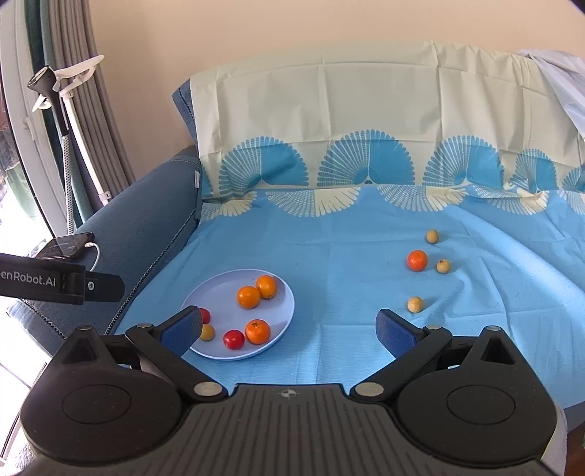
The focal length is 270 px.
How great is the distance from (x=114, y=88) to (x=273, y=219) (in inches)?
35.00

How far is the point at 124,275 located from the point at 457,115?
33.80 inches

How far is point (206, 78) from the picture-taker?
647 mm

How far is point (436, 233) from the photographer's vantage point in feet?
1.585

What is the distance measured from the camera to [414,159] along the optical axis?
0.645 metres

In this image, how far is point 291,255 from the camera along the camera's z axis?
21.38 inches

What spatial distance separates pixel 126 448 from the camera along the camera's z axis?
3.3cm

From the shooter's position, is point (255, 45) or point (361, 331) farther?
point (255, 45)

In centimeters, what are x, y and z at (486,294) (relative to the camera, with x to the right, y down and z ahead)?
(32.2, 8.0, 36.1)

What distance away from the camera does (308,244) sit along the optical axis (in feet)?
1.834

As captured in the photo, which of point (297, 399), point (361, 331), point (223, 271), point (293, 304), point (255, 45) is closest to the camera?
point (297, 399)

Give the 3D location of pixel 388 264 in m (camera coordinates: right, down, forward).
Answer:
(0.178, 0.034, 0.473)

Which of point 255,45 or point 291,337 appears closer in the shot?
point 291,337

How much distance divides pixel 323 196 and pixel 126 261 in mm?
485

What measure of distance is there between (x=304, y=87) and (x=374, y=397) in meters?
0.712

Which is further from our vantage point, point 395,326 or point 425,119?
point 425,119

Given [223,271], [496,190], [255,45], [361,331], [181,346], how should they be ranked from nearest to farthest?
[181,346] < [361,331] < [223,271] < [496,190] < [255,45]

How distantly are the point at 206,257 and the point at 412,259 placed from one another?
1.351 feet

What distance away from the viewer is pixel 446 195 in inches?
23.92

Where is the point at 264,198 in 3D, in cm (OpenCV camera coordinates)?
(-6.8, -12.6, 72.6)

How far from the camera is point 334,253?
52.5 cm

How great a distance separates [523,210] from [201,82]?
0.945 m

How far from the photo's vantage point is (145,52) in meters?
0.707
